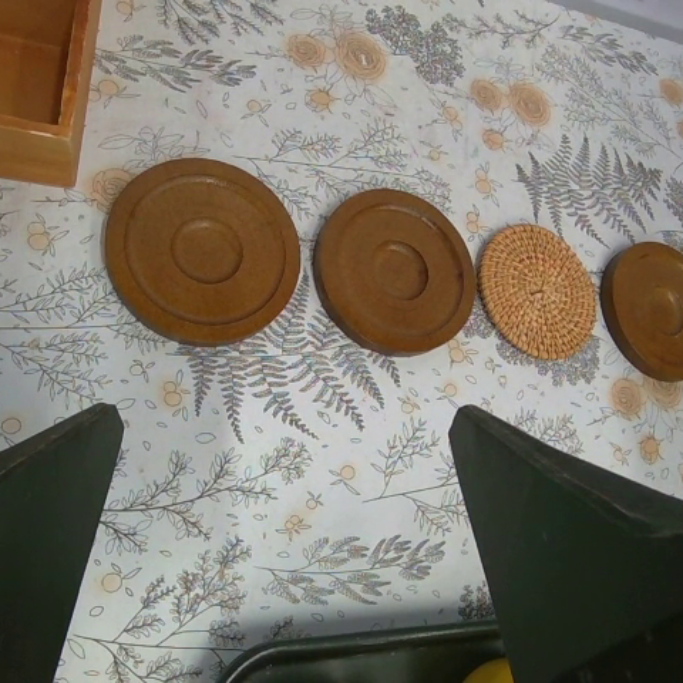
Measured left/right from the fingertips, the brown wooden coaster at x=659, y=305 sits 279 mm to the right.
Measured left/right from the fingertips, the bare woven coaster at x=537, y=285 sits 171 mm to the right.
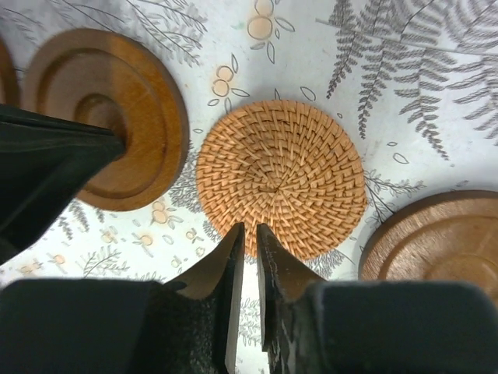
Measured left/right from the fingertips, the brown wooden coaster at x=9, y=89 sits 154 mm to the left.
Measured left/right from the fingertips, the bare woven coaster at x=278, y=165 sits 16 mm to the right.
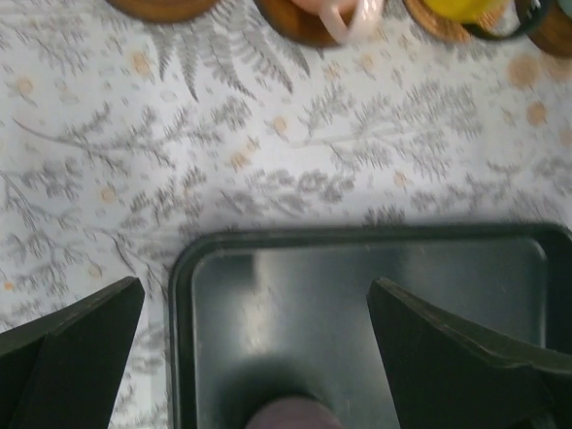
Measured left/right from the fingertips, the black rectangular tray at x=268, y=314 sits 8 mm to the right.
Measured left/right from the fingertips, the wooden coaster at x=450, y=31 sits 156 mm to the right.
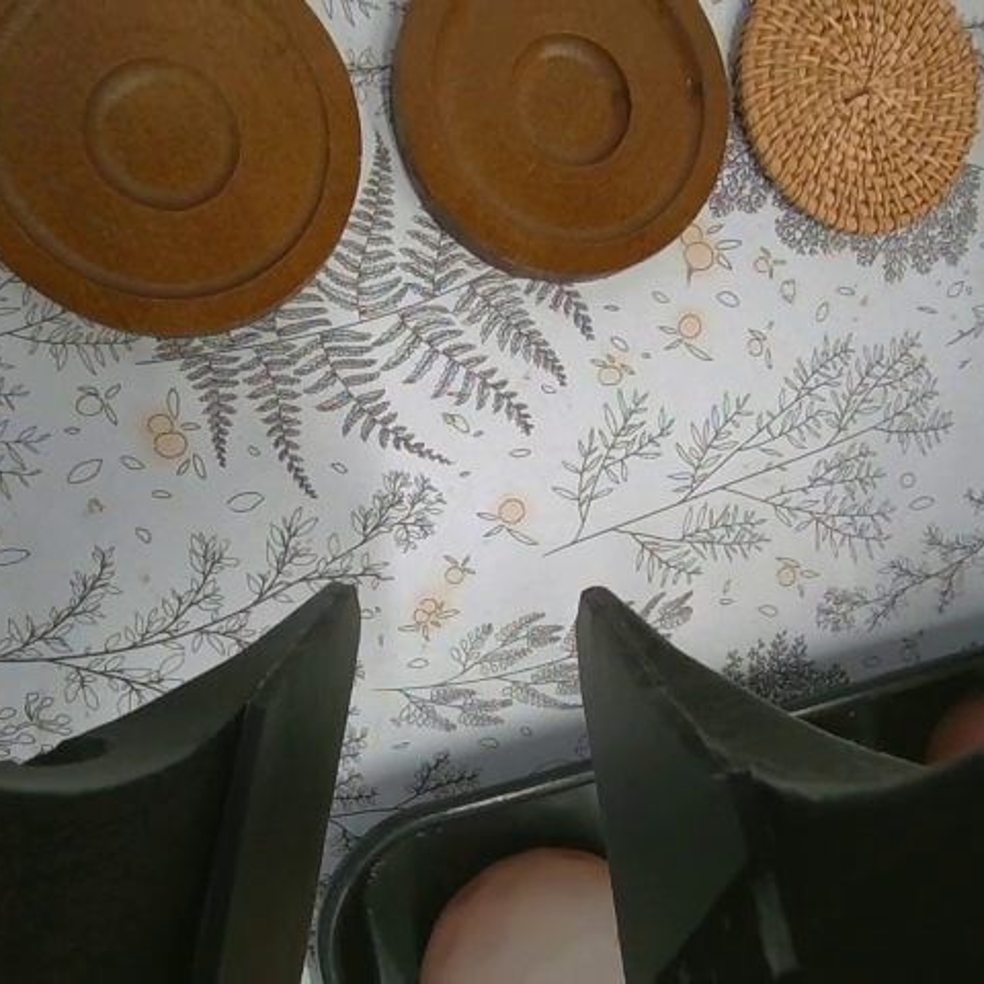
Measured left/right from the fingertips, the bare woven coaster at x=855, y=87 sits 133 mm to the right.
